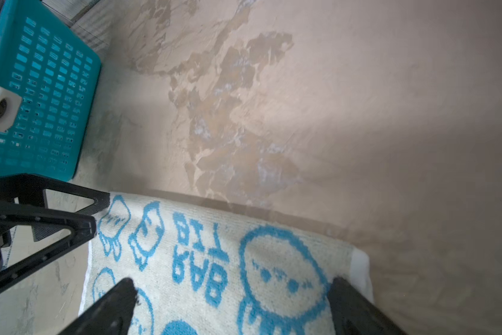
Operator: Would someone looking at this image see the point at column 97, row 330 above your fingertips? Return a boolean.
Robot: false
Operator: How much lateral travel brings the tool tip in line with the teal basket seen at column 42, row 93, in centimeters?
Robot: 24.5 to the left
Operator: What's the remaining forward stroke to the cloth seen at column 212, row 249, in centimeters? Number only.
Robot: 4.4
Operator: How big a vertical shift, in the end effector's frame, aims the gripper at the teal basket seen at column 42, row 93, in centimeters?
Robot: 6.0 up
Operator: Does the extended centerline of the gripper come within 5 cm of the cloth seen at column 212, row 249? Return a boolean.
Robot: true
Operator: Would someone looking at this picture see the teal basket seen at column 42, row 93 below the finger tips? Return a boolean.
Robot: false
